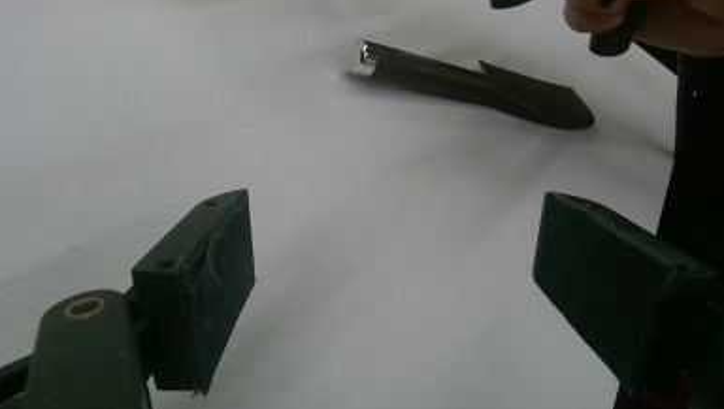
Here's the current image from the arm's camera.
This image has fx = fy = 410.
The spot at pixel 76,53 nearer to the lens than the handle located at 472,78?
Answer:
yes
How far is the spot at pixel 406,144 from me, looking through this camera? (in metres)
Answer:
0.225m
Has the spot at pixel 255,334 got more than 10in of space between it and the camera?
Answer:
no
